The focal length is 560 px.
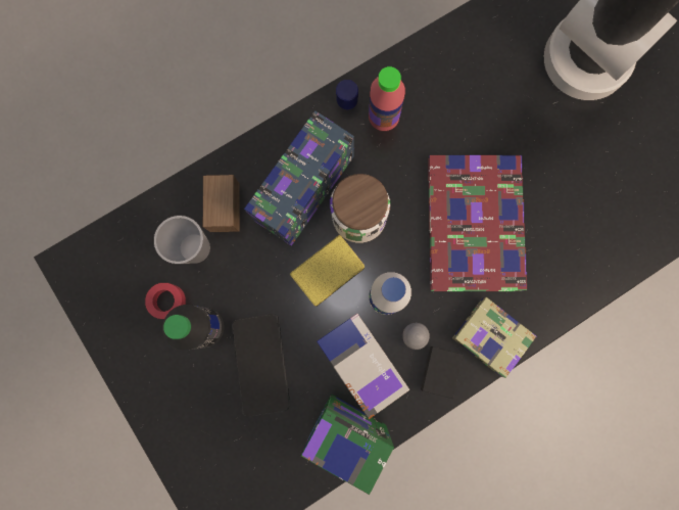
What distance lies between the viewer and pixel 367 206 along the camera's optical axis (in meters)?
0.752

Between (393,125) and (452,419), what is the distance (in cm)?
106.2

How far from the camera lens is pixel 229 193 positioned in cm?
82.1

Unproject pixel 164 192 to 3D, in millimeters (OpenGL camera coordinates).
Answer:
(-267, 95, -870)

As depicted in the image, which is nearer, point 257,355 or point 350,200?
point 350,200

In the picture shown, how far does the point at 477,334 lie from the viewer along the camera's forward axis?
2.635 ft

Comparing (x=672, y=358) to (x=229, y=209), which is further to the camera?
(x=672, y=358)

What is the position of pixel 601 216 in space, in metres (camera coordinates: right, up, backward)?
(0.410, 0.061, -0.850)

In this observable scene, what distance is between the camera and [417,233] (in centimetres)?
85.3

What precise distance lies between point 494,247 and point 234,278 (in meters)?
0.396

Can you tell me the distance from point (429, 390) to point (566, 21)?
56.2 cm

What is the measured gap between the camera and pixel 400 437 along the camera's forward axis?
81.2cm

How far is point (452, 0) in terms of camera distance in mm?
1813

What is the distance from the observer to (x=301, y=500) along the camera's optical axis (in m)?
0.804

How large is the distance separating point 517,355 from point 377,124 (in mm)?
405

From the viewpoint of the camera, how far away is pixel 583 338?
5.430 ft

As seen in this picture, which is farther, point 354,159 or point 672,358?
point 672,358
